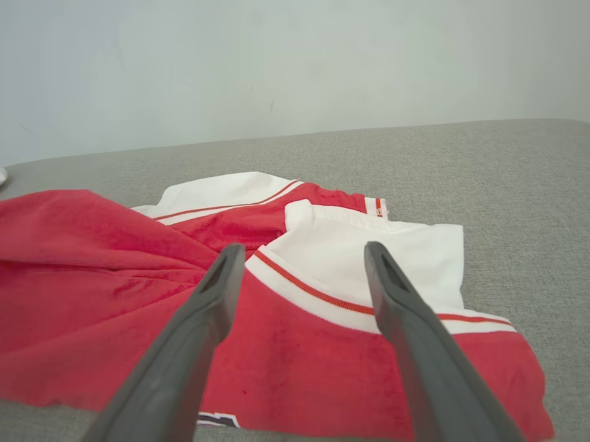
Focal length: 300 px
1. The surface at (446,295) further away than the surface at (445,34)? (yes/no)
No.
2. Camera distance of the surface at (241,224) in inches?
8.8
3. Which is farther away in this picture, the surface at (165,270) or the surface at (556,385)?
surface at (165,270)
4. What is the distance between the camera and the surface at (260,336) in inches?
6.4
